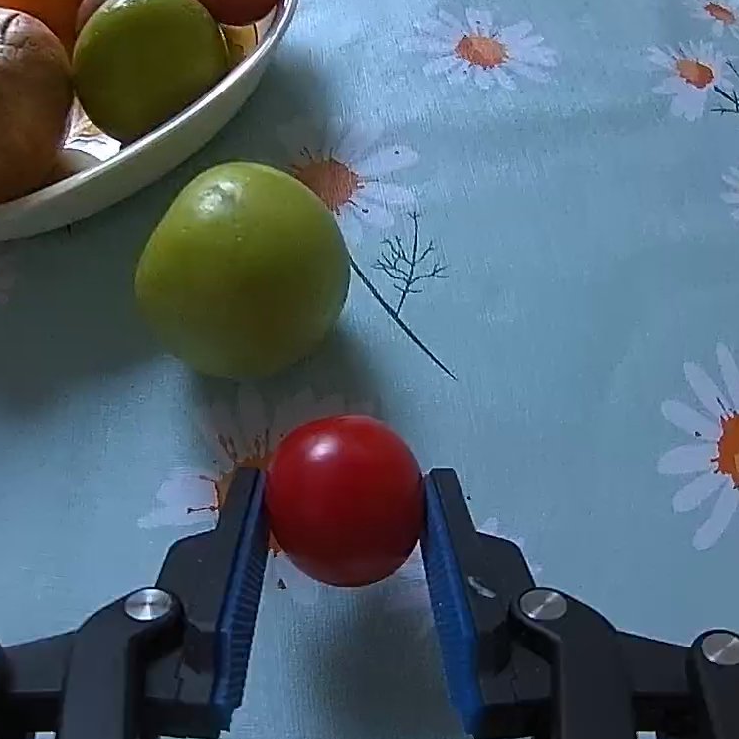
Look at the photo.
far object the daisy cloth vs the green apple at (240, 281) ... daisy cloth
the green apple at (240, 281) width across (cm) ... 5
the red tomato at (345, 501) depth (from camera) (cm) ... 11
